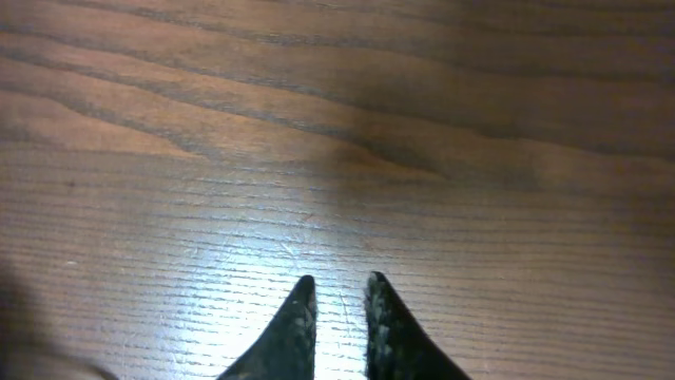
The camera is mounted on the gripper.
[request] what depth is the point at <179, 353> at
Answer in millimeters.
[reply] approximately 156 mm
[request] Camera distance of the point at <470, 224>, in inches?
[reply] approximately 5.8 in
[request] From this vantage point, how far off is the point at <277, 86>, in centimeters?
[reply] approximately 14.6 cm
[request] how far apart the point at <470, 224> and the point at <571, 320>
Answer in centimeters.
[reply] approximately 6.1 cm
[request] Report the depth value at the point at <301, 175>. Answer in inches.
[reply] approximately 5.8 in
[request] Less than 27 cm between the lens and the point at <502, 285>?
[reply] yes
